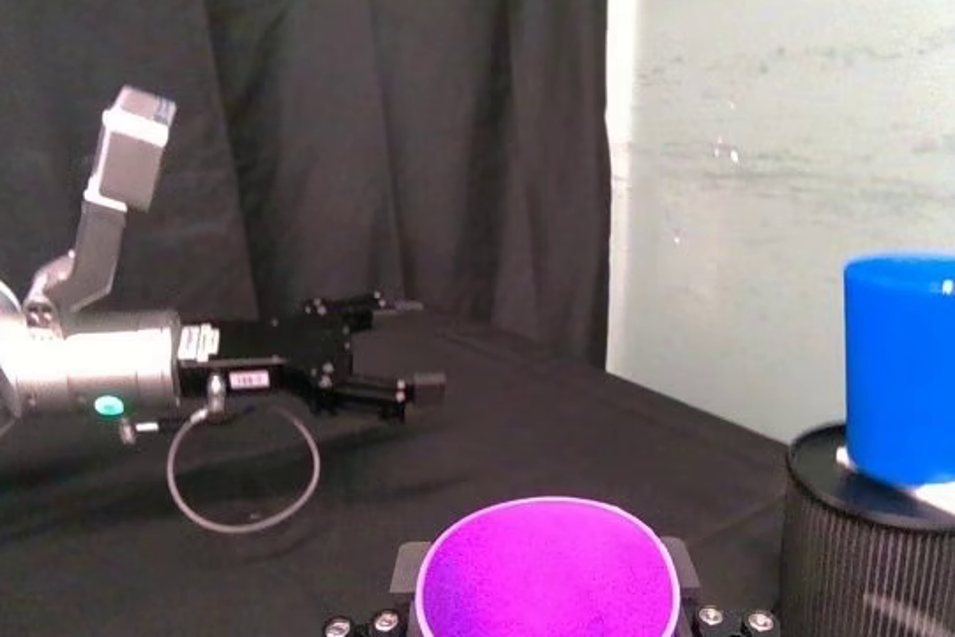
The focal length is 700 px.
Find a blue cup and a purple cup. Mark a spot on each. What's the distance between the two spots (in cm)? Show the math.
Blue cup: pixel (932, 322), depth ≈ 24.2 cm
Purple cup: pixel (548, 595), depth ≈ 16.4 cm
Offset in the image plane ≈ 15.7 cm
Depth offset = 24.2 - 16.4 = 7.8 cm
Total distance = sqrt(offset in the image plane^2 + depth offset^2) = sqrt(15.7^2 + 7.8^2) = 17.5 cm
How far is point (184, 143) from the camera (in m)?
0.743
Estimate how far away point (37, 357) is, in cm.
36.1
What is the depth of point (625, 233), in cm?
102.3
